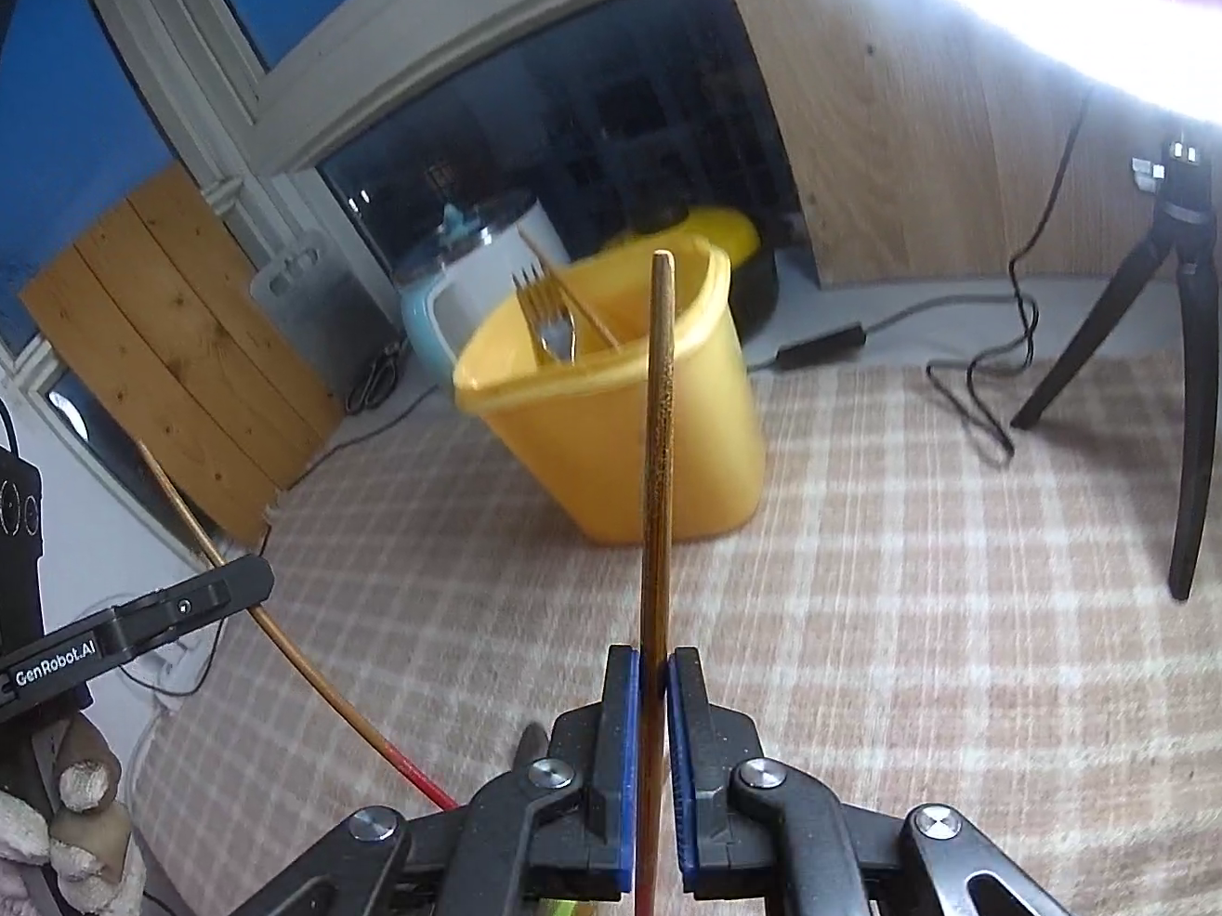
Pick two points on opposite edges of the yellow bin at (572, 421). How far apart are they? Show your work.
True span ≈ 17.1 cm
Opposite edges: (579, 263), (633, 542)
Span in the image = √((633 − 579)² + (542 − 263)²) = 284 px
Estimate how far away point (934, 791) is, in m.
0.200
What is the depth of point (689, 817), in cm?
7.3
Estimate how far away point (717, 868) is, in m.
0.064
